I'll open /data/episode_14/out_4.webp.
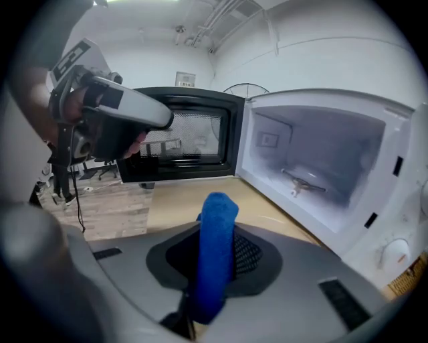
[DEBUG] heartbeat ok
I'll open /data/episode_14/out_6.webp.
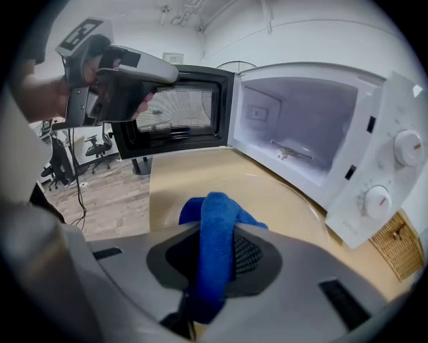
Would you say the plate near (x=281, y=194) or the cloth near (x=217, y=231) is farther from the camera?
the plate
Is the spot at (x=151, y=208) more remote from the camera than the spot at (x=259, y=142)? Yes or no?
no
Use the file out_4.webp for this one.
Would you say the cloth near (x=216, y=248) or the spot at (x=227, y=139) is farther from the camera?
the spot at (x=227, y=139)
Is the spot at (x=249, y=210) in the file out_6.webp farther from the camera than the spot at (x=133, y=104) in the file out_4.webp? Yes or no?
yes
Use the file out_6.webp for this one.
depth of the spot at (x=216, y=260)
7.2 centimetres
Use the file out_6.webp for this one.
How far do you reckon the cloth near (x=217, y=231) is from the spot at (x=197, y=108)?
30.6 centimetres
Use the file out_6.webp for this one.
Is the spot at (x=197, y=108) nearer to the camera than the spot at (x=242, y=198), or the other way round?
the spot at (x=242, y=198)
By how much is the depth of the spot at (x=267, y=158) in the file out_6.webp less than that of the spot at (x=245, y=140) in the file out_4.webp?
4.4 centimetres
